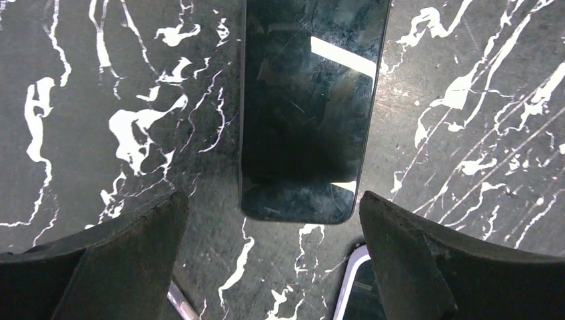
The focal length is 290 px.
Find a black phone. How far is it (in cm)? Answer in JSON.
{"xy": [312, 39], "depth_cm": 14.2}
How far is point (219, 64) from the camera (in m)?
0.155
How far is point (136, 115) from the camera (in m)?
0.163
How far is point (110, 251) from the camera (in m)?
0.081
